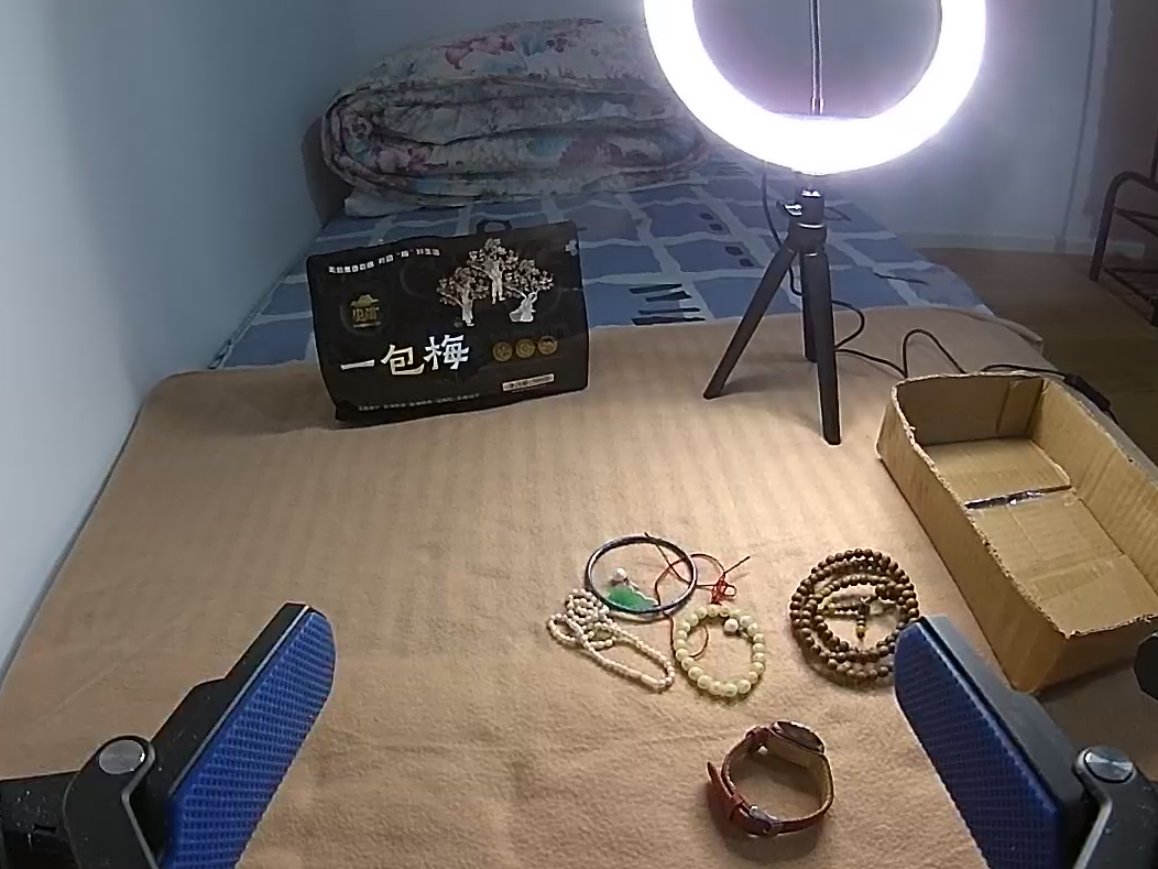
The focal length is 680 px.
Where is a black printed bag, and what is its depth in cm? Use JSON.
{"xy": [452, 339], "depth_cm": 56.8}
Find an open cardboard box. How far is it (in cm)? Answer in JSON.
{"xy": [1046, 521], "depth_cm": 43.2}
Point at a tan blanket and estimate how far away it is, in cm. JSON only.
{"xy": [494, 827], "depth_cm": 28.5}
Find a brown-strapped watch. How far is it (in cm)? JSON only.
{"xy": [772, 780], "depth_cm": 30.1}
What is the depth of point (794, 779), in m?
0.301
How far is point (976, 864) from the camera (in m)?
0.243
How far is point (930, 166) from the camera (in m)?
1.747
